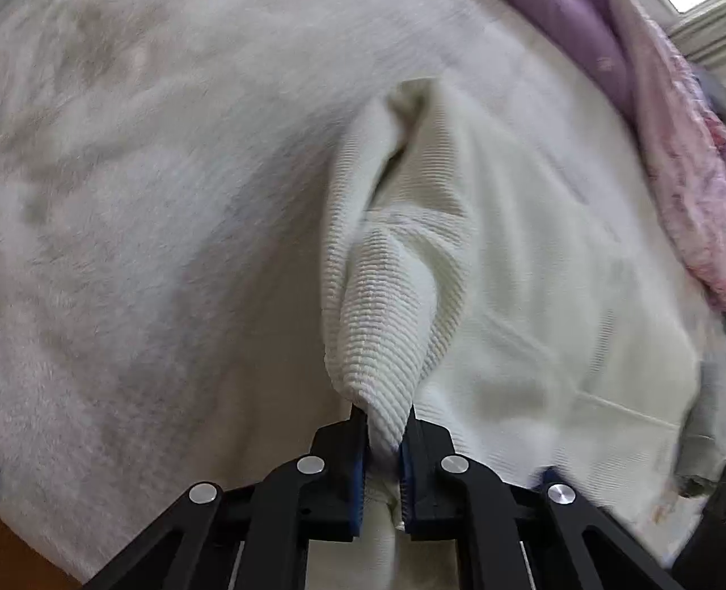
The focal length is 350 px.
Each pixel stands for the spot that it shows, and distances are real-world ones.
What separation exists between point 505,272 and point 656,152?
0.598m

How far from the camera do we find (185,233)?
17.7 cm

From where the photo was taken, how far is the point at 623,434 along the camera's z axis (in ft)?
0.913

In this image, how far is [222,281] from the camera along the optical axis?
7.10 inches

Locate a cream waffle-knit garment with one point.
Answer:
(529, 296)

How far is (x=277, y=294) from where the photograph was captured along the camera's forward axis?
19.0 cm

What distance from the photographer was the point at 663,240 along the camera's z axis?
0.445 m

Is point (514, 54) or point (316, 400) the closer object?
point (316, 400)

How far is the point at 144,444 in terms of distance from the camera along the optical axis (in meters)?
0.149

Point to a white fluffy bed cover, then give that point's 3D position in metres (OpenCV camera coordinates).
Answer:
(125, 217), at (-0.138, -0.046, 0.164)

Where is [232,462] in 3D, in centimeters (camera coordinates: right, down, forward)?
(-7.2, 9.0, 16.4)

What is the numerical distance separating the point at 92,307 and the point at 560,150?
17.69 inches

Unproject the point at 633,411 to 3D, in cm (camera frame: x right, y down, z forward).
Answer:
(30.5, 12.9, 28.7)

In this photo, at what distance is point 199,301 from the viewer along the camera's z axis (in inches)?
6.85

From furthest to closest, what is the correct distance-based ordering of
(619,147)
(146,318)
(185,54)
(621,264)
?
(619,147) > (621,264) > (185,54) > (146,318)

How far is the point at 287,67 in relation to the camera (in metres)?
0.216

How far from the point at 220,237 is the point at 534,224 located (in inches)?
7.99

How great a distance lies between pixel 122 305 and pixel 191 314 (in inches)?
1.67

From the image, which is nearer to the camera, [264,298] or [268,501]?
[268,501]
